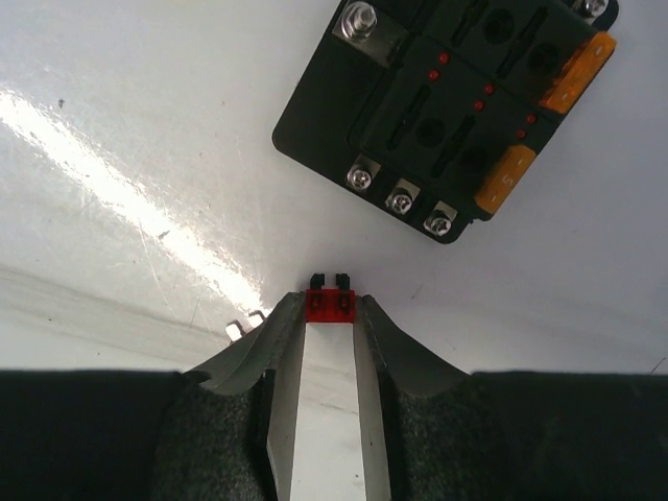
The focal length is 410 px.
> What is the true 3D distance from the small red fuse at 332,304 to the black fuse box at 448,104?
76mm.
> Is the separation between the spot at 332,161 and the camera under 60mm?
Nope.
> Give the depth of the spot at 106,320 relative to the camera.
152mm.
> Tell me the distance between the camera and the black fuse box at 448,104.
109mm.
